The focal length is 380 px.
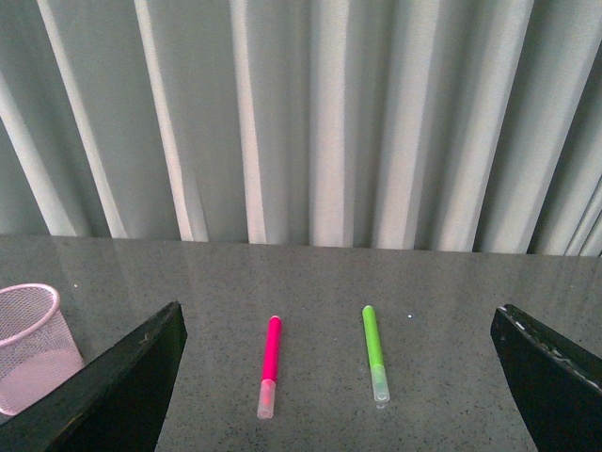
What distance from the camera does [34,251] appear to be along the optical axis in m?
0.63

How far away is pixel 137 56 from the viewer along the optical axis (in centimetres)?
54.2

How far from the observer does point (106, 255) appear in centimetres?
61.9

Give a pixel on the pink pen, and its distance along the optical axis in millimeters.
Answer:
(270, 365), 404 millimeters

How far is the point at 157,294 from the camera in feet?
1.76

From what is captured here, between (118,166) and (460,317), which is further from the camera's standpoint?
(118,166)

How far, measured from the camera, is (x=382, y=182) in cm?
59.7

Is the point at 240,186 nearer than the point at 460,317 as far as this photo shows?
No

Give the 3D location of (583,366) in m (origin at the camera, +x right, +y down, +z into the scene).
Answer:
(0.055, 0.026, 0.072)

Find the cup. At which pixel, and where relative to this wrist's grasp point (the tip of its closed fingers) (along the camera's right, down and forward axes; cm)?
[33,344], offset (-24.0, 7.6, 22.1)

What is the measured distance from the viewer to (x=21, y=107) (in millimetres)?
547

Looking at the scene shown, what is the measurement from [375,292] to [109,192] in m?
0.46

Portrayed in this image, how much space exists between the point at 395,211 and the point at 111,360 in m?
0.56

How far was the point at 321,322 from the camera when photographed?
0.48m

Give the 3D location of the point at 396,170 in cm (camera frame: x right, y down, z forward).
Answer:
(14.4, -9.0, 56.8)

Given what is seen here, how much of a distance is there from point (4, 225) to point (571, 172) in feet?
3.17

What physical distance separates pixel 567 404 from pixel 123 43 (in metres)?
0.62

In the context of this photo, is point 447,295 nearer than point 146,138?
Yes

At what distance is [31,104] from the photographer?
1.833 feet
